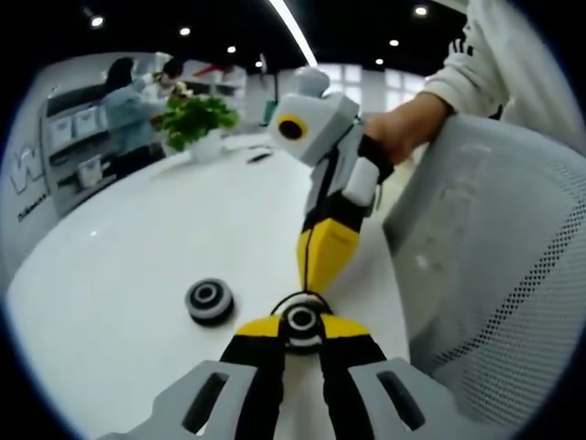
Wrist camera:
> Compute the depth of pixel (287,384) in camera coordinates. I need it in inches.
Close to 3.8 in.
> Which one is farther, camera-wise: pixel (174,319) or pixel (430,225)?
Pixel (430,225).
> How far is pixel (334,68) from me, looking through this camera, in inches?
It's 150.2 in away.
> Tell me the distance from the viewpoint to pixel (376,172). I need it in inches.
I'd say 5.0 in.
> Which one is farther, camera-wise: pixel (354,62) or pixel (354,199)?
The farther one is pixel (354,62).
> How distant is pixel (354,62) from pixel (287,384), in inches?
Approximately 227.1 in.
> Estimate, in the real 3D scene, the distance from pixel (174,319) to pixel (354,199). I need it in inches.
roughly 7.1 in
